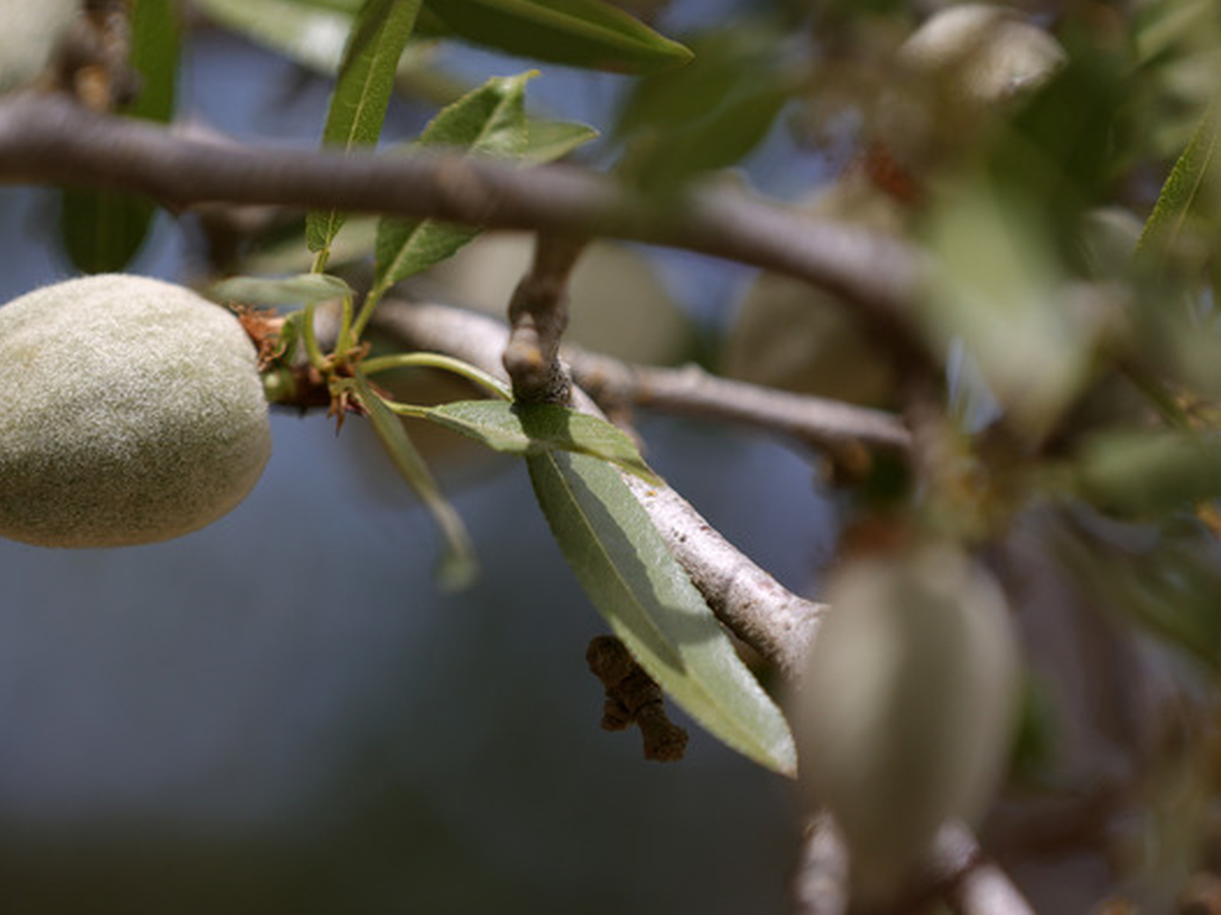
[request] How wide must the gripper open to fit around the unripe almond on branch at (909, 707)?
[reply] 1.8 cm
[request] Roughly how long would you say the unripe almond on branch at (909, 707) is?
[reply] 3.0 cm
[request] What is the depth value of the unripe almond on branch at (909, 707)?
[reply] 16.7 cm
